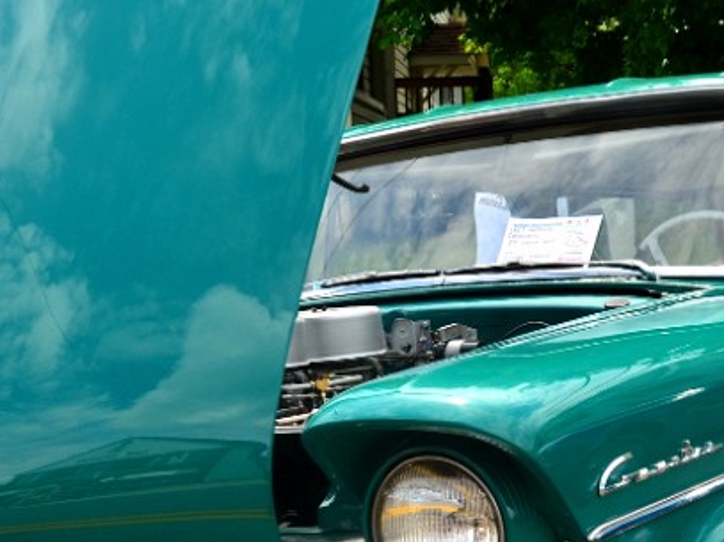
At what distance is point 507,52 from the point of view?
1170 cm

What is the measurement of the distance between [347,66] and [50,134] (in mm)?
518

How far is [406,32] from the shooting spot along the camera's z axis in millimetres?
11201

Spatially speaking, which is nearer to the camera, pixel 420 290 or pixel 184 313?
pixel 184 313

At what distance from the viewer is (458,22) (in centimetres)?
1413

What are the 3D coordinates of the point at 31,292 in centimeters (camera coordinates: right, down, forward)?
(-51, 3, 229)

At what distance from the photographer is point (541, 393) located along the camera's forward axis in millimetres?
1985

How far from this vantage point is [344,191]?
12.3 ft

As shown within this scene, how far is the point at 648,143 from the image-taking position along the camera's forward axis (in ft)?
10.9

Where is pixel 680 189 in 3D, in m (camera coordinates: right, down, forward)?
(0.70, -0.18, 3.22)

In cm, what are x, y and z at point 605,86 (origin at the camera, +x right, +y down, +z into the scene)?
(58, -43, 346)

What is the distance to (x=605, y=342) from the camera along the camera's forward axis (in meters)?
2.33

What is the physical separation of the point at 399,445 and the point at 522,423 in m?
0.18

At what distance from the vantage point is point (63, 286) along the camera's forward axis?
228 centimetres

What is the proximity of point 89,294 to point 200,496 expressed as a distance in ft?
1.25

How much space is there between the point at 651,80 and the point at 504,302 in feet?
2.37

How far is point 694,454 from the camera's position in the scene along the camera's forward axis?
2.20 meters

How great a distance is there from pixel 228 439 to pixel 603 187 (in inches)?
57.3

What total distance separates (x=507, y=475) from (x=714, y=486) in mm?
469
